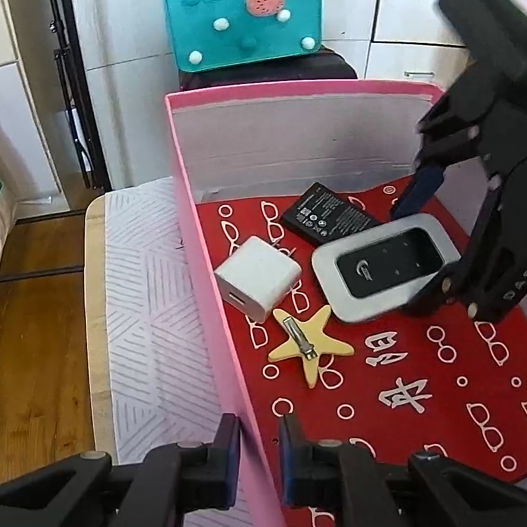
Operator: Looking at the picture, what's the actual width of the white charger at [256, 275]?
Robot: 43 mm
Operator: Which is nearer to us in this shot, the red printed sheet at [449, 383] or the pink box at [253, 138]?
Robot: The red printed sheet
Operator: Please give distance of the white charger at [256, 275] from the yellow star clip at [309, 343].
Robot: 53 mm
